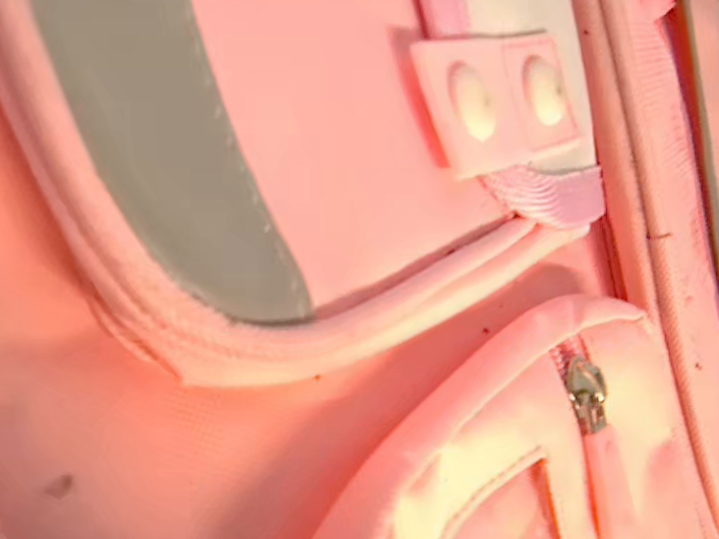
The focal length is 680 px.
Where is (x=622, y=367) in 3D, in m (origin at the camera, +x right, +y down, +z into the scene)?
(0.064, 0.025, 0.195)

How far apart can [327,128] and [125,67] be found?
4.1 centimetres

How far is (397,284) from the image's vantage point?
123 mm

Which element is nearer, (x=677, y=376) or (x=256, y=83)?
(x=256, y=83)

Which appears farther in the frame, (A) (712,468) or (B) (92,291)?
(A) (712,468)

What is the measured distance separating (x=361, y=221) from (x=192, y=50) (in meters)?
0.04

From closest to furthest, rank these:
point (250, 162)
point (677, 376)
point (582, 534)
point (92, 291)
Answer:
point (92, 291), point (250, 162), point (582, 534), point (677, 376)

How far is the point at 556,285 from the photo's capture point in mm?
187

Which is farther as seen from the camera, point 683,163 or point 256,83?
point 683,163

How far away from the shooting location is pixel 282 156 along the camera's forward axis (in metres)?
0.11

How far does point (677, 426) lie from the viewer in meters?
0.22

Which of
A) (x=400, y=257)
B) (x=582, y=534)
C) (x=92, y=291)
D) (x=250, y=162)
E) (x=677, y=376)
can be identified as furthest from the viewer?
(x=677, y=376)

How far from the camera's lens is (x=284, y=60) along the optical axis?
113 millimetres

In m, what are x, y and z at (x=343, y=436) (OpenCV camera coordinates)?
(-0.003, 0.026, 0.112)

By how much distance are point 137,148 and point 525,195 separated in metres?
0.10

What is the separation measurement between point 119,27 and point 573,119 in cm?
12.9

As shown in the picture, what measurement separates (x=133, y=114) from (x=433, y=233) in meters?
0.07

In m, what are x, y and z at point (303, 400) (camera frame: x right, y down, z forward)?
(-0.009, 0.019, 0.107)

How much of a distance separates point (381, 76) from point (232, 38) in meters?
0.04

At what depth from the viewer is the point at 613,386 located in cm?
19.0

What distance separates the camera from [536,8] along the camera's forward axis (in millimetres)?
180

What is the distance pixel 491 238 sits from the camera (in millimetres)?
151

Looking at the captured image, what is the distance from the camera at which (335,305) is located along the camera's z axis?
11.1 centimetres
